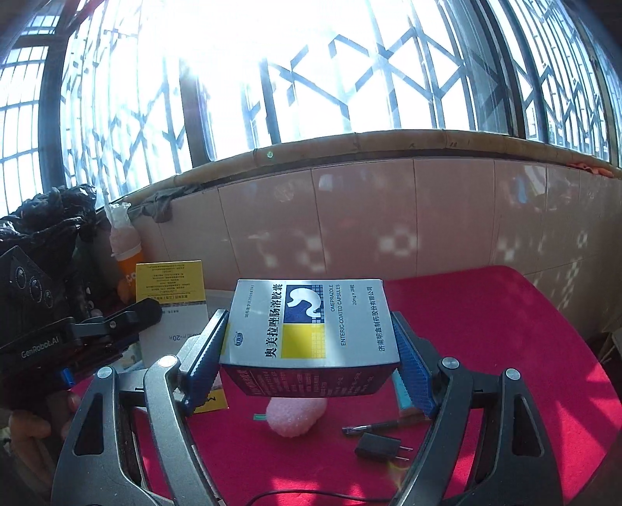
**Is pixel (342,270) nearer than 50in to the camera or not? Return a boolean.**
true

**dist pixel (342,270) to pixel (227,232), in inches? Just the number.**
10.3

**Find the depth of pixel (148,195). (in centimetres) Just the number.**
51.2

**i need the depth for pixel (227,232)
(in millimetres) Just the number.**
501

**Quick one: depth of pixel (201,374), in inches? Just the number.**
2.8

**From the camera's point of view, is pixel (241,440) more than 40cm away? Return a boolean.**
false

